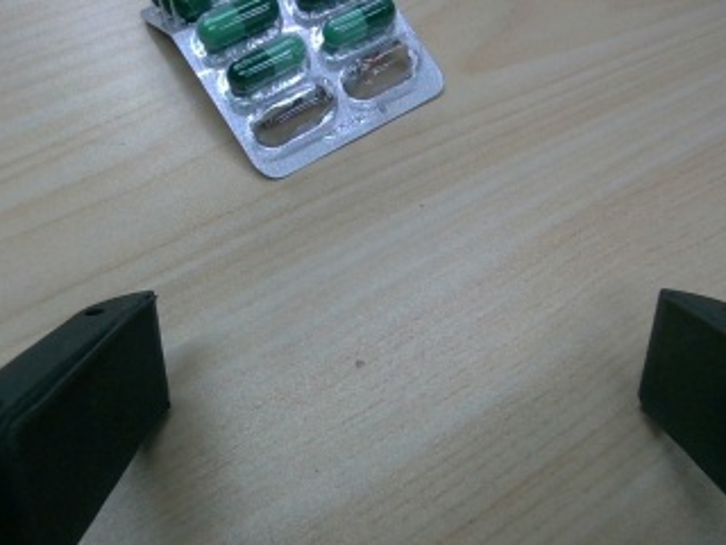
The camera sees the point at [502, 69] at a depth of 0.143 m.
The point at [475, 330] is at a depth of 0.106 m.
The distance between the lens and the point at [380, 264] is 0.112 m.
